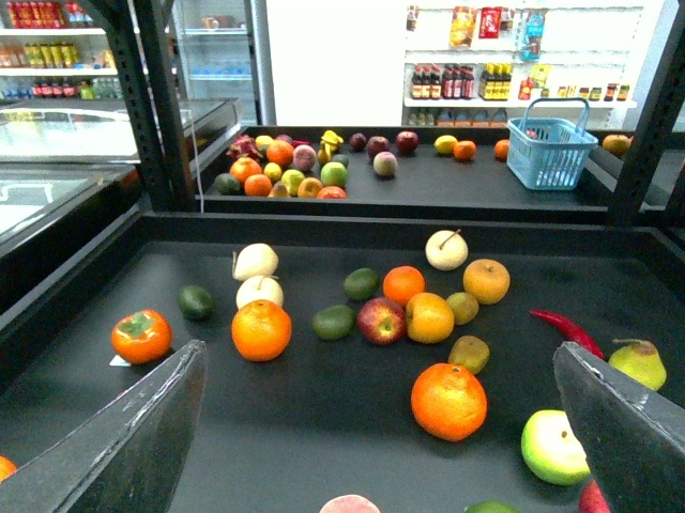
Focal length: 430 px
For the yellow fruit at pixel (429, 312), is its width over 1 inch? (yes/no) Yes
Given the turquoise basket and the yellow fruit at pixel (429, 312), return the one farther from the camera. The turquoise basket
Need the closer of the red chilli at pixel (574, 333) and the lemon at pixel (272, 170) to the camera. The red chilli
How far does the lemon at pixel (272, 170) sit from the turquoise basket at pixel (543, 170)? 32.9 inches
